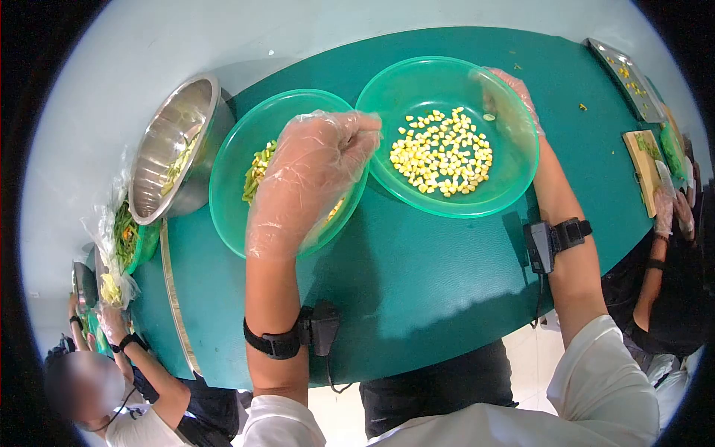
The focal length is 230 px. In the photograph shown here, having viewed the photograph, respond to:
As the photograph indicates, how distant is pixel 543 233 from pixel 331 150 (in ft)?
0.883

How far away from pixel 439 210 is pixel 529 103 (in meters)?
0.224

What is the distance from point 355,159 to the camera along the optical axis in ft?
0.621

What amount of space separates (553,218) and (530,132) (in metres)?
0.121

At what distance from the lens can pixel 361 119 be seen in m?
0.185

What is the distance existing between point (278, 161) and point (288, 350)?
0.594ft

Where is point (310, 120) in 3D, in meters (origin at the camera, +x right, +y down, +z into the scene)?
(-0.046, -0.090, 0.157)

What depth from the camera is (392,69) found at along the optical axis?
253 mm

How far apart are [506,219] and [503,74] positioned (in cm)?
22.7

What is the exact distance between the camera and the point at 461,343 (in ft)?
0.930

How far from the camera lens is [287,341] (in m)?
0.201

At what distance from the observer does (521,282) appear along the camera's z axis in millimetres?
279

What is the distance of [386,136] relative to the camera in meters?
0.302

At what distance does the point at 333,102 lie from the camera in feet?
0.842

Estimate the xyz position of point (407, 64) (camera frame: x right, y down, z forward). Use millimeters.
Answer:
(52, -239, 250)

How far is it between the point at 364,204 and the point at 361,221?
0.025 m

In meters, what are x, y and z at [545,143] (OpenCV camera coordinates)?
(0.249, -0.132, 0.235)

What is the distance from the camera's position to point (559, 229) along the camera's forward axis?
0.230 m
